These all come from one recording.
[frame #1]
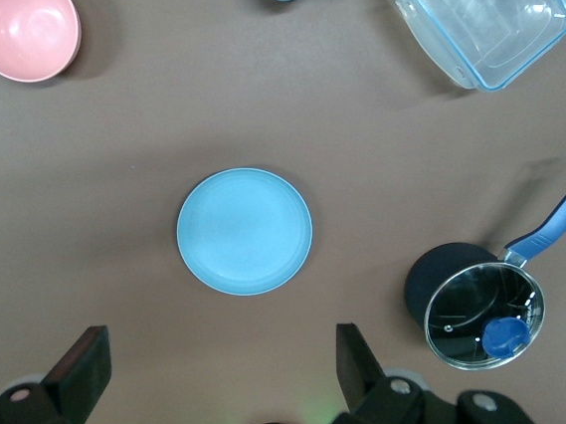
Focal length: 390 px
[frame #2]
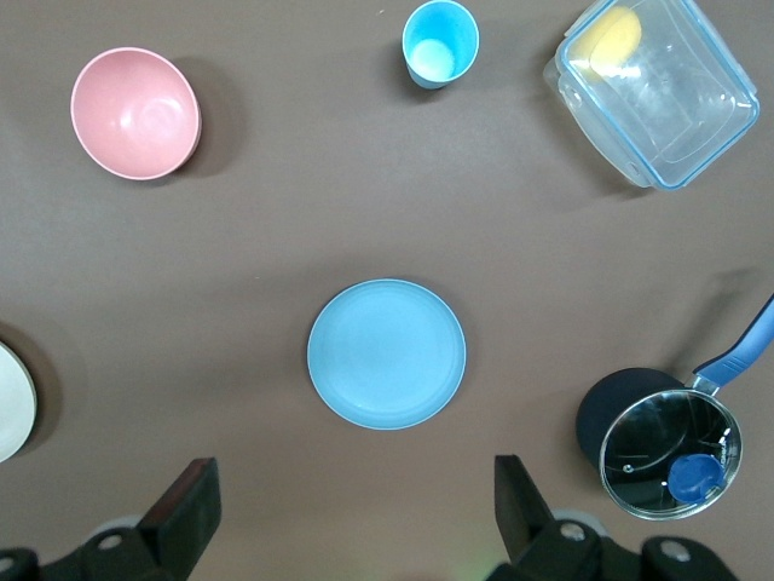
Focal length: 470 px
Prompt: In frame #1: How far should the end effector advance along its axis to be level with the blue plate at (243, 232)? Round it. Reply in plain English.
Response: The approach-axis offset between the TCP and the blue plate at (243, 232) is 42 cm.

